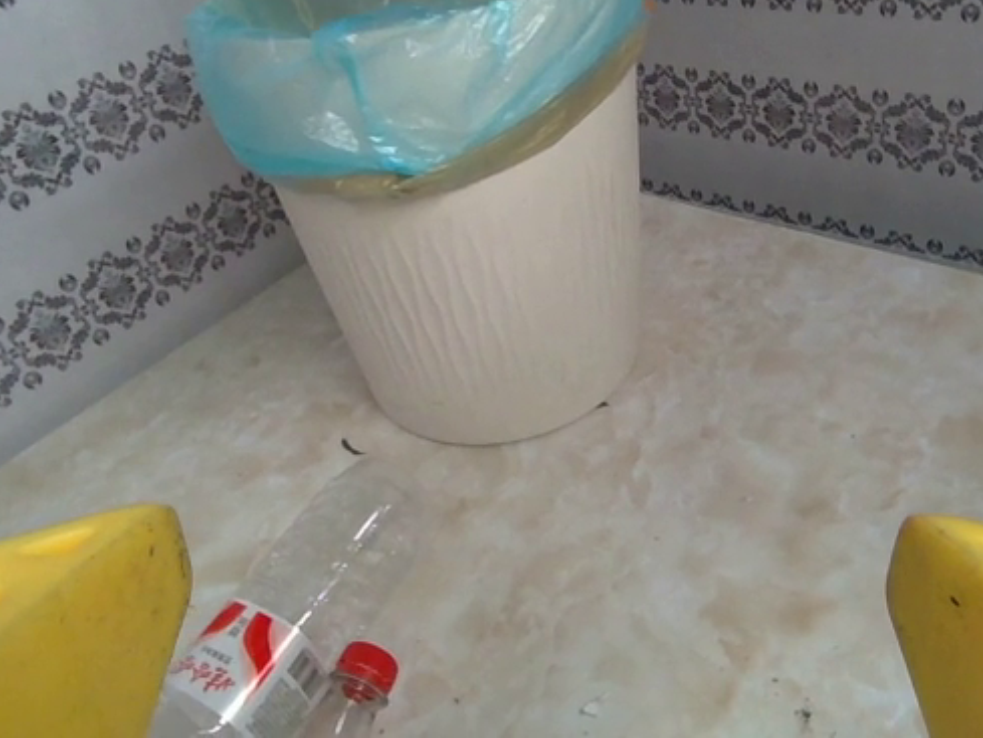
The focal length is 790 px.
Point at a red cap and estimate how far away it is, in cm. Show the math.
Pixel: (364, 662)
Edges: (345, 652), (395, 677)
Apparent size = √((395 - 345)² + (677 - 652)²) = 56 px
Real size ≈ 2.8 cm
Depth = focal length · real size / apparent size = 790 · 2.8 / 56 = 39.5 cm
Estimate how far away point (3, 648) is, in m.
0.063
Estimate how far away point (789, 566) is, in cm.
43.6
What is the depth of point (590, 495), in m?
0.498
